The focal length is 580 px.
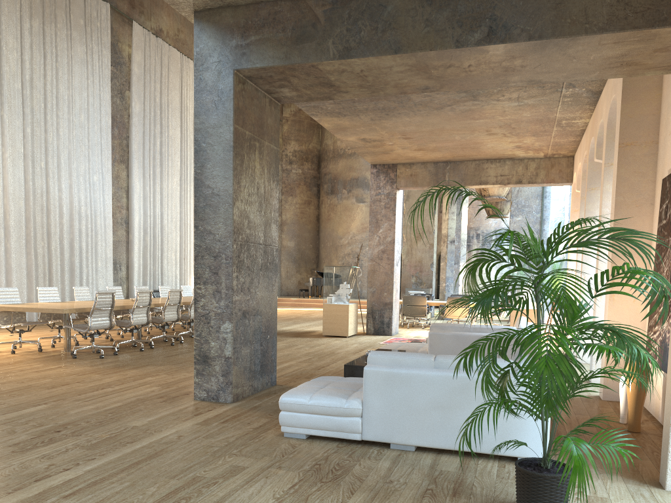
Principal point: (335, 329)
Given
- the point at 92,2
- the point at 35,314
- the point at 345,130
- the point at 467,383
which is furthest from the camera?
the point at 92,2

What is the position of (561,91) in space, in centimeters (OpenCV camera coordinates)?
(304, -320, 774)

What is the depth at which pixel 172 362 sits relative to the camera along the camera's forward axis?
27.7 ft

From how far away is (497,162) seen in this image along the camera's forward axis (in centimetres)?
1215

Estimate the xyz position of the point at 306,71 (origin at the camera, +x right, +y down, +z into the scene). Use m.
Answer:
(-0.28, -2.48, 5.54)

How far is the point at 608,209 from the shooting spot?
7209 millimetres

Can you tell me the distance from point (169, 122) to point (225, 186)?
48.6ft

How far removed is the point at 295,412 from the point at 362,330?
9874 millimetres

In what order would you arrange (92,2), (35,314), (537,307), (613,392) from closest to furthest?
(537,307) < (613,392) < (35,314) < (92,2)

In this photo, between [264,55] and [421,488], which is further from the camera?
[264,55]

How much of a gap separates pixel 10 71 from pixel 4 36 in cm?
72

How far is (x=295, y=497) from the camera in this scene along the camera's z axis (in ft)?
11.1

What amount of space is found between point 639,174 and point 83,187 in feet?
44.9

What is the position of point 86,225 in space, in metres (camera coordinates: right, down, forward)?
(-6.66, -2.78, 15.43)

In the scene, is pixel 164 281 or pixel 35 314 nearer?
pixel 35 314

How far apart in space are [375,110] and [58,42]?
9917mm

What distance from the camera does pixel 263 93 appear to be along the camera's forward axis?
6183mm

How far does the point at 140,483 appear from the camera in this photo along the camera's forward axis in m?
3.55

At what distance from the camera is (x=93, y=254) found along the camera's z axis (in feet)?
51.5

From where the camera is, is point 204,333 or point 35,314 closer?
point 204,333

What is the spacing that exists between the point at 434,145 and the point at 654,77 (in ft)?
17.2

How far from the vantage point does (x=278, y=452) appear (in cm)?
422

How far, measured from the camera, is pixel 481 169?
12259mm
